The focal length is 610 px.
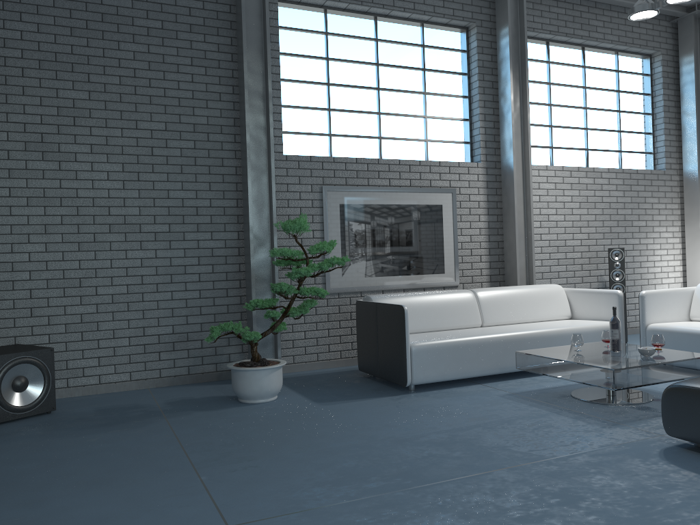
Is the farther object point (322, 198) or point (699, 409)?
point (322, 198)

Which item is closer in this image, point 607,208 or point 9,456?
point 9,456

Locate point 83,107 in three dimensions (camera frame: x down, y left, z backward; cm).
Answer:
(-125, 215, -489)

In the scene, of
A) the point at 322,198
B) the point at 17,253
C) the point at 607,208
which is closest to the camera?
the point at 17,253

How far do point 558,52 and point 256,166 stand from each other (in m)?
4.14

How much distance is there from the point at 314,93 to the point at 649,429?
4134 millimetres

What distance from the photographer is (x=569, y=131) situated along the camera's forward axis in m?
7.22

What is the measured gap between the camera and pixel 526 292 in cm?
575

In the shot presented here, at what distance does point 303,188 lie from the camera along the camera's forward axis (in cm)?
564

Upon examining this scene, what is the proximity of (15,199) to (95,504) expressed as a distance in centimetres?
299

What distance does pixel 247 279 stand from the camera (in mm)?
5255

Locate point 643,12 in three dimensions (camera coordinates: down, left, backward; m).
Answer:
(-2.29, -2.69, -5.55)

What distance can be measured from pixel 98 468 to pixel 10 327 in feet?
7.08

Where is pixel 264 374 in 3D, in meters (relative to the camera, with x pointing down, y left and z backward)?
(0.80, 0.61, -4.33)

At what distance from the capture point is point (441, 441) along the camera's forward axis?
3309 mm

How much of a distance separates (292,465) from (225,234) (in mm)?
2779

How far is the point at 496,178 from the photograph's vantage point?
21.4ft

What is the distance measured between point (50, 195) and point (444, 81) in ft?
13.3

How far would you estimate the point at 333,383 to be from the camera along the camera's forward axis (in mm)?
5005

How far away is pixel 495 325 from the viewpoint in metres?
5.51

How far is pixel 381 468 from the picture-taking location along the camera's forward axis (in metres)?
2.91

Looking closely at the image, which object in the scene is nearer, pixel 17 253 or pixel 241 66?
pixel 17 253

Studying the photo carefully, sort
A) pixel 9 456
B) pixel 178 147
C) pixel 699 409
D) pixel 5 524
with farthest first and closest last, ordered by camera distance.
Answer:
pixel 178 147 → pixel 9 456 → pixel 699 409 → pixel 5 524
